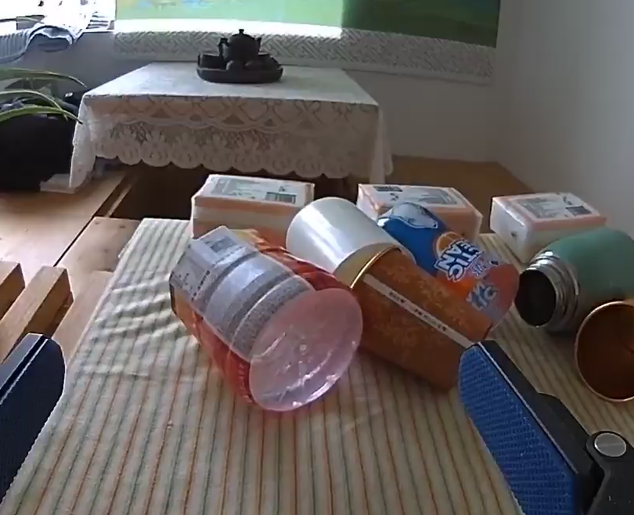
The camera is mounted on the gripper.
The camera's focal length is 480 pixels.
> whats closer to the camera pixel [535, 484] or pixel [299, 57]
A. pixel [299, 57]
B. pixel [535, 484]
B.
> What's the range from the camera to pixel [286, 495]?
A. 0.22 m
B. 0.83 m
C. 0.43 m
A.
> Which object has the greater depth, pixel [128, 208] or pixel [438, 77]?
A. pixel [128, 208]
B. pixel [438, 77]
B.
> Estimate how far from the lens pixel [404, 276] is.
A. 0.30 m
B. 0.98 m
C. 0.54 m
D. 0.16 m
A.
> Now find how far pixel [427, 16] is from pixel [299, 57].
A. 0.50 m
B. 2.06 m
C. 4.16 m
D. 1.02 m
A.
> From this vantage point, how far off is pixel [427, 16]?
A. 1.57 m
B. 2.99 m
C. 0.83 m
A.
